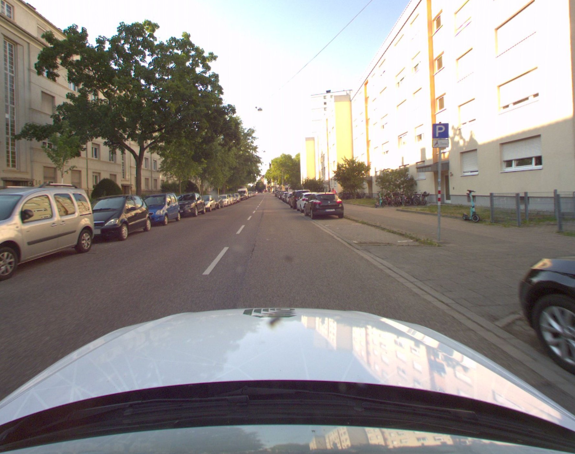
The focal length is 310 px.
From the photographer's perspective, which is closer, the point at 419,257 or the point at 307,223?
the point at 419,257

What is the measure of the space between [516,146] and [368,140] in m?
26.5

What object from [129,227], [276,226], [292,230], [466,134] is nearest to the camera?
[129,227]

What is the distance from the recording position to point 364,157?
41722 millimetres

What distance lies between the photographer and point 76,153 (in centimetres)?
1488

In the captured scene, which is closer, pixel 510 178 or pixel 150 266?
pixel 150 266

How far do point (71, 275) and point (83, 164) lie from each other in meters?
28.8

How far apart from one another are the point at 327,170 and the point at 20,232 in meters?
59.1

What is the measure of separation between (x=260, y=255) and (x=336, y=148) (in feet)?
142

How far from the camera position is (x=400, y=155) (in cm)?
2871

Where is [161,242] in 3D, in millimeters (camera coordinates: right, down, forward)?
(-3913, 470, 9627)

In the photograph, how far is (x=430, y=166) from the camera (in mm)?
20742

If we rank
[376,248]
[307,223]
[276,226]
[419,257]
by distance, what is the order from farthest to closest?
[307,223]
[276,226]
[376,248]
[419,257]

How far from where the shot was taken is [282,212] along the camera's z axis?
24.8 m

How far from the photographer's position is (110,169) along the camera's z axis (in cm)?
3423

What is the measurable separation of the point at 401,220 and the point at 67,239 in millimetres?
12777

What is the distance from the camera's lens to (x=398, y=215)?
16934 mm

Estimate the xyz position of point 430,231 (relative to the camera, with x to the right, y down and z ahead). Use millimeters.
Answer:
(4572, 112, 10638)

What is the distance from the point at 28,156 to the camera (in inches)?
868

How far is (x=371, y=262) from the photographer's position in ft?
22.8

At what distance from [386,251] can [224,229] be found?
7.09 meters

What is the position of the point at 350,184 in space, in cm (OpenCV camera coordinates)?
(658, -453, 3339)

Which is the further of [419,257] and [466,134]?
[466,134]
